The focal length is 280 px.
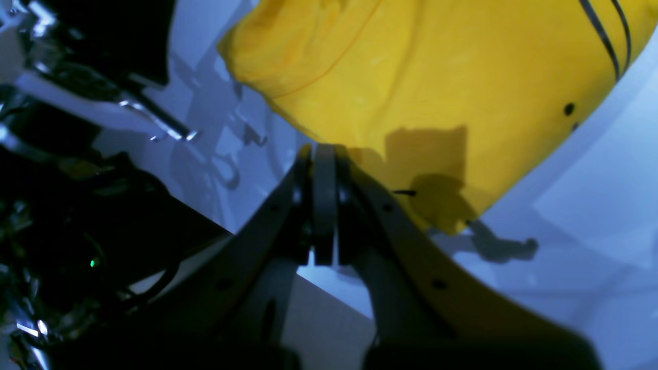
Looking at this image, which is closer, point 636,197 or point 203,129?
point 636,197

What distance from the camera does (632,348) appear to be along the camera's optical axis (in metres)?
0.175

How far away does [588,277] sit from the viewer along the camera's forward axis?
178 millimetres

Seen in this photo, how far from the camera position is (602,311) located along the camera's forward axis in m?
0.179

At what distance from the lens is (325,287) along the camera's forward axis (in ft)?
1.032

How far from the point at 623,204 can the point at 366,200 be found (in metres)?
0.175

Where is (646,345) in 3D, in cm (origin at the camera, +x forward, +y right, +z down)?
(17.0, 19.8, 9.9)

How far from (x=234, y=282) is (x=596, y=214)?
21.1 cm

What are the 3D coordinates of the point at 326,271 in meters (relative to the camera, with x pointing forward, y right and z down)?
(0.307, -0.003, 0.094)

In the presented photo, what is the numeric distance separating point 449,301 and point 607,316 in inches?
8.26

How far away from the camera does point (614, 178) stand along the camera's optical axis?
0.521ft

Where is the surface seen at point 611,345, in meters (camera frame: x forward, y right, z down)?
(0.182, 0.187, 0.106)

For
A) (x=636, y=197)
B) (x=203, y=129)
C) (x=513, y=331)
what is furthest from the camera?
(x=203, y=129)

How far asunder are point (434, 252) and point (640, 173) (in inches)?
6.74

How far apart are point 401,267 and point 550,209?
17.1 centimetres

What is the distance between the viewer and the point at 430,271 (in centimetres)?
6.1

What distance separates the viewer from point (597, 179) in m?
0.163

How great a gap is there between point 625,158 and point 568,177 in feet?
0.088

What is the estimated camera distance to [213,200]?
1.313 ft

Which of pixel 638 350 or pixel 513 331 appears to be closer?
pixel 513 331

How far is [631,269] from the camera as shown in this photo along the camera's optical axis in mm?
165

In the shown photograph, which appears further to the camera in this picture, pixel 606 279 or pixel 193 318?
pixel 606 279

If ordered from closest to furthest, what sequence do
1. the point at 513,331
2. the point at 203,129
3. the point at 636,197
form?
1. the point at 513,331
2. the point at 636,197
3. the point at 203,129
